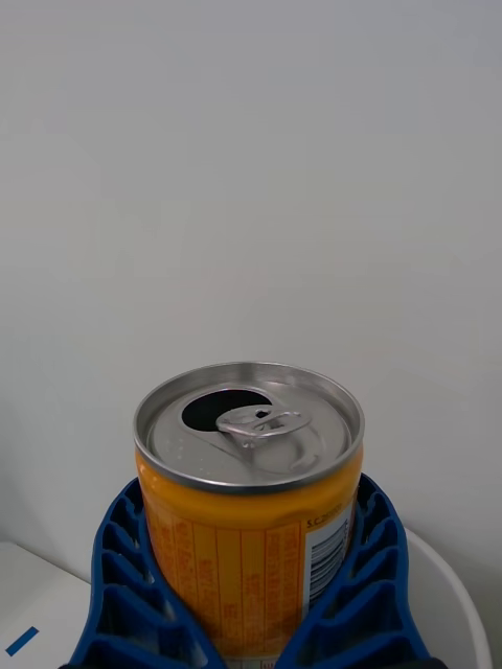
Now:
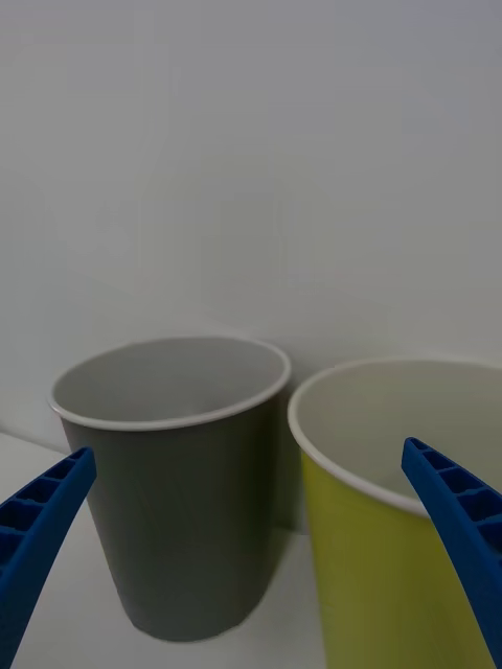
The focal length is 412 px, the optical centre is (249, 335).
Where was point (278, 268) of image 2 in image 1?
[422, 431]
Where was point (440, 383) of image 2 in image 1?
out of view
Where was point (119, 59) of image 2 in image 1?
[152, 157]
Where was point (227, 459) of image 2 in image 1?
out of view
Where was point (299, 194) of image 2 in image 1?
[450, 326]
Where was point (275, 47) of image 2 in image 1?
[387, 109]
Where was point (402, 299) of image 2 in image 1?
out of view
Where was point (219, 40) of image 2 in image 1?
[291, 112]
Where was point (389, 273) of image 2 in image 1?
out of view
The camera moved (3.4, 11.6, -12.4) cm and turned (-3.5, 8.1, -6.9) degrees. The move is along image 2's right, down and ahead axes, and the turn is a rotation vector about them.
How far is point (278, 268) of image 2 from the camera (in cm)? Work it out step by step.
Same point in image 1: (422, 431)
Lens distortion: small
Corrected for the turn = (422, 431) rotated by (3.5, -8.1, 6.9) degrees = (345, 417)
Shift in y = 417 - 268 = 149 px
Pixels from centre = 417 - 335 = 82 px
Depth = (focal length * move down - pixels from centre * move ahead) / shift = (412 * 11.6 - 82 * (-12.4)) / 149 = (4779.2 - (-1016.8)) / 149 = 5796 / 149 = 38.9 cm
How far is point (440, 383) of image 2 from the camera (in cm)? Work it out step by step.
Same point in image 1: out of view, so can't triangulate
Depth by eye ≈ 34.3 cm
